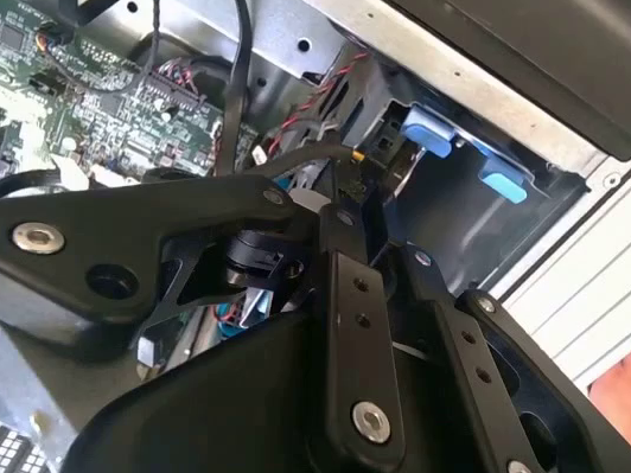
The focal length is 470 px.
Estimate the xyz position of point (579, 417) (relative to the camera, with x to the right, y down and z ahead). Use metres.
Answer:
(0.051, 0.035, 0.089)

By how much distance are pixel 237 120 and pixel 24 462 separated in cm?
32.1

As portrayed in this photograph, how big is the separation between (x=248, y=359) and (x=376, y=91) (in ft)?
0.372

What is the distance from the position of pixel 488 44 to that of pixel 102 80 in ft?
0.770

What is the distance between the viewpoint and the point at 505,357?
106 mm

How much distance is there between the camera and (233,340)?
77mm

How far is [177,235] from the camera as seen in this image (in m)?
0.086

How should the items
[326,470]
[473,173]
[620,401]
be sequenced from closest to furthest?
[326,470] < [473,173] < [620,401]

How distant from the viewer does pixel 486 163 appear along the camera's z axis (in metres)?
0.152

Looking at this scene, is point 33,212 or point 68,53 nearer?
point 33,212

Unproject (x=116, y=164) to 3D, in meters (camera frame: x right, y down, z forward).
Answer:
(-0.127, -0.046, 0.304)

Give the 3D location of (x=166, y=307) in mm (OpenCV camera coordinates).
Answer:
(-29, 14, 95)

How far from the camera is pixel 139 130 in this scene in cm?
29.1

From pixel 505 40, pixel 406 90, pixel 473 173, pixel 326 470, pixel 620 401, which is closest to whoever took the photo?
pixel 326 470

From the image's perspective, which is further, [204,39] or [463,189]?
[204,39]

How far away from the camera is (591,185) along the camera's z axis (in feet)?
0.458

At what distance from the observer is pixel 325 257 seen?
0.097 meters

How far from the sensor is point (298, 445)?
0.066m

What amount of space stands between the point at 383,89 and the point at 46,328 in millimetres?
121

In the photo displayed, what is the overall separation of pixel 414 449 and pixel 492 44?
10.0 centimetres

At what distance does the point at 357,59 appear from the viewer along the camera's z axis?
7.57 inches

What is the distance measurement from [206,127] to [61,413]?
0.807 feet

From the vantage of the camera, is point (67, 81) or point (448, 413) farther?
point (67, 81)
